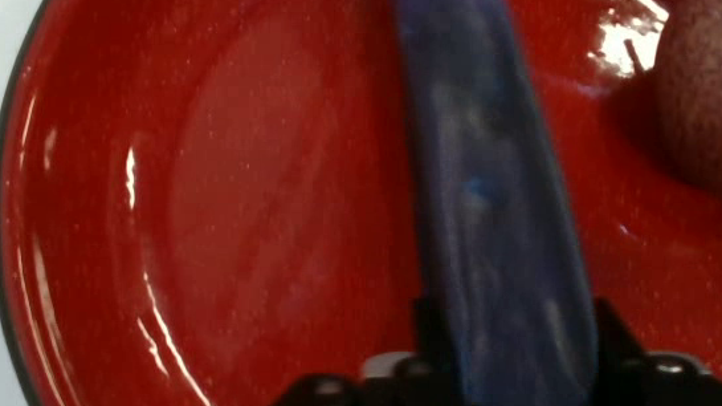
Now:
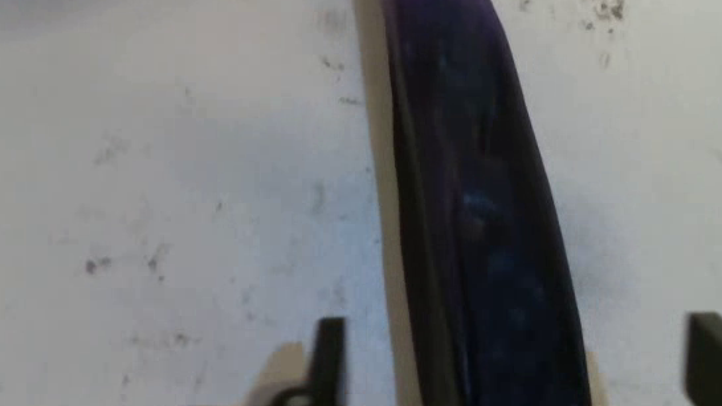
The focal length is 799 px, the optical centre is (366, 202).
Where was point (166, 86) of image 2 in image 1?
out of view
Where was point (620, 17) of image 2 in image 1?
out of view
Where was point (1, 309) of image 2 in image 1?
out of view
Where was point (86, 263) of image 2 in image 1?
out of view
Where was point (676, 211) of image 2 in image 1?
out of view
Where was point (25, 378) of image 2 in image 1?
out of view
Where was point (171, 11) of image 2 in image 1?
out of view
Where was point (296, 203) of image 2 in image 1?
out of view
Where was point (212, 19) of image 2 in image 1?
out of view
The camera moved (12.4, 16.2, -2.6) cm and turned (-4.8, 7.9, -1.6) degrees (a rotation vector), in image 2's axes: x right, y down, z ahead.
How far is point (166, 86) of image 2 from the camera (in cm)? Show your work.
In image 1: out of view, so can't triangulate
Depth: about 23.2 cm
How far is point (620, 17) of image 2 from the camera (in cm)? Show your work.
In image 1: out of view, so can't triangulate
Depth: about 25.5 cm
